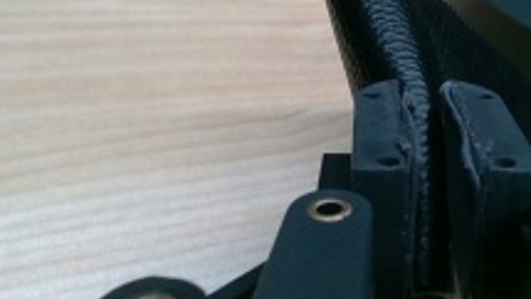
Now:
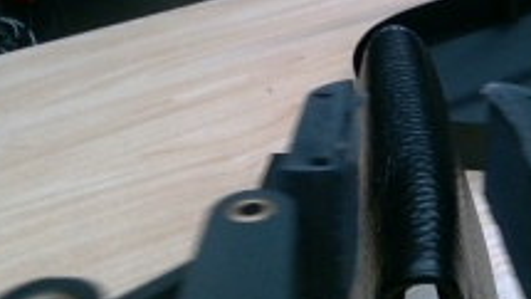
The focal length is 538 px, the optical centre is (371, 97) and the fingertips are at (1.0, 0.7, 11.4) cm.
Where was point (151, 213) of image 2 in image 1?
[214, 61]
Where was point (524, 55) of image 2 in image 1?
out of view
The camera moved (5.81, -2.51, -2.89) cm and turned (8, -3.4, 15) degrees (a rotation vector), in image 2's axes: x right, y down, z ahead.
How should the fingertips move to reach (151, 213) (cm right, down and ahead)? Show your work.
Match in image 1: (214, 61)
Lens distortion: small
With the camera's turn undone = (214, 61) rotated by (-8, 3.4, -15) degrees = (253, 173)
Disparity in x = 253 - 151 = 102 px
Pixels from centre = 253 - 371 = -118 px
Depth = (focal length * move right - pixels from centre * move ahead) / disparity = (538 * 5.81 - (-118) * (-2.89)) / 102 = (3125.78 - 341.02) / 102 = 2784.76 / 102 = 27.3 cm
Right of the camera = (x - centre x) * depth / focal length = (151 - 371) * 27.3 / 538 = -11.2 cm
Down from the camera = (y - centre y) * depth / focal length = (213 - 97) * 27.3 / 538 = 5.9 cm
From the fingertips = (right, down, depth) - fingertips = (-11.2, 5.9, 27.3) - (1.0, 0.7, 11.4) = (-12.2, 5.2, 15.9) cm
Between the fingers? no
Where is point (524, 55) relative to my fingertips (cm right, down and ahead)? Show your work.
Match in image 1: out of view, so can't triangulate
Depth ≈ 36.2 cm
Right of the camera = (x - centre x) * depth / focal length = (524 - 371) * 36.2 / 538 = 10.3 cm
Down from the camera = (y - centre y) * depth / focal length = (55 - 97) * 36.2 / 538 = -2.8 cm
From the fingertips = (right, down, depth) - fingertips = (10.3, -2.8, 36.2) - (1.0, 0.7, 11.4) = (9.3, -3.5, 24.8) cm
Between the fingers? no
